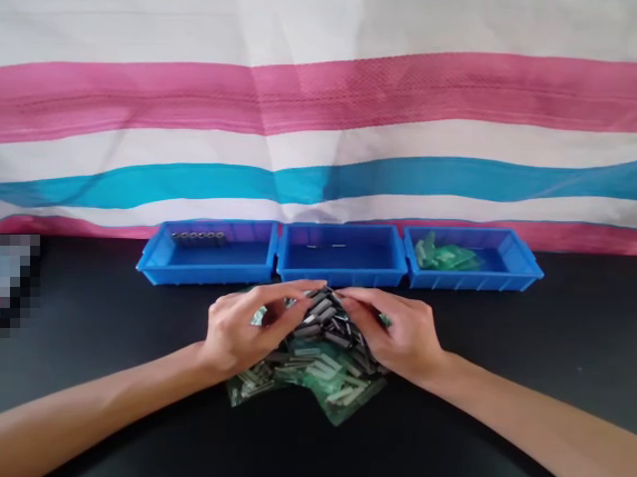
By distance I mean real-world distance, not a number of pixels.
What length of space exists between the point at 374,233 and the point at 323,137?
0.203 m

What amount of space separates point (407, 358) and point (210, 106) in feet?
1.046

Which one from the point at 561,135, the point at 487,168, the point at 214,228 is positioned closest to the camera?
the point at 561,135

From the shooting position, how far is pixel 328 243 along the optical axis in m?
0.476

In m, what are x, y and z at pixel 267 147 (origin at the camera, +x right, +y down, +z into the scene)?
(-0.045, -0.106, 0.298)

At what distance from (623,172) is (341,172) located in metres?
0.303

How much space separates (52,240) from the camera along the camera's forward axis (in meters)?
0.511

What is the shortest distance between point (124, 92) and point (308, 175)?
0.587ft

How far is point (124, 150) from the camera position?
311 millimetres

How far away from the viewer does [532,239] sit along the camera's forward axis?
1.600 ft

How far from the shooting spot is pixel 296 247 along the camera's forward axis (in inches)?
19.10

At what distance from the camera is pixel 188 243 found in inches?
18.33

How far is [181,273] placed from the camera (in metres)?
0.418

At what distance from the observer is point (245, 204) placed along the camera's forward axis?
46.2 cm

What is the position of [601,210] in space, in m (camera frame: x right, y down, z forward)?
(0.355, -0.045, 0.418)

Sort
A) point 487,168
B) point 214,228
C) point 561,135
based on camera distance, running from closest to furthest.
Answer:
point 561,135 < point 487,168 < point 214,228

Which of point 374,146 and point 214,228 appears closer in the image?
point 374,146

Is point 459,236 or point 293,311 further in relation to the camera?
point 459,236

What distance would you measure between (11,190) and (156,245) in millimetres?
152

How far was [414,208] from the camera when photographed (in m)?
0.442

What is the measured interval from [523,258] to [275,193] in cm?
31.3

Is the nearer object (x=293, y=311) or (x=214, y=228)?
(x=293, y=311)

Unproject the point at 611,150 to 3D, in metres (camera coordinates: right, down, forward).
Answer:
(0.284, -0.111, 0.313)
